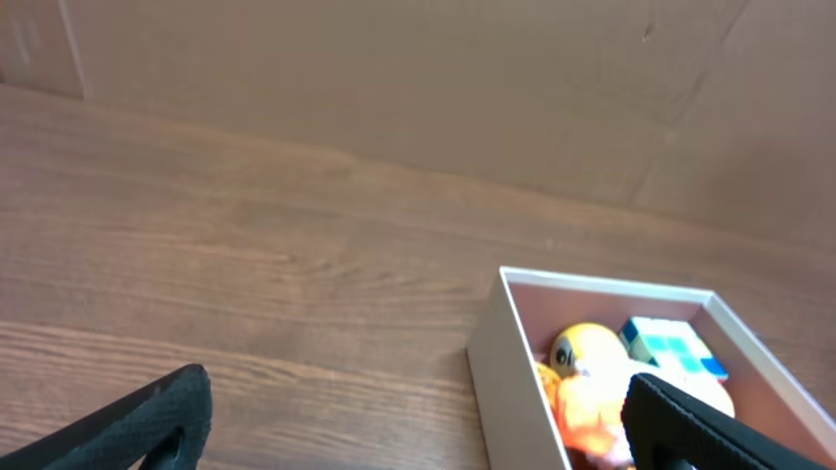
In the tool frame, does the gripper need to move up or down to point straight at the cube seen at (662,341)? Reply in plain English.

Go down.

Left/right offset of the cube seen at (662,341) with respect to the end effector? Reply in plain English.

Just about 7.7 inches to the right.

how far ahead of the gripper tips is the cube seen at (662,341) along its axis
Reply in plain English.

About 7.8 inches, forward only.

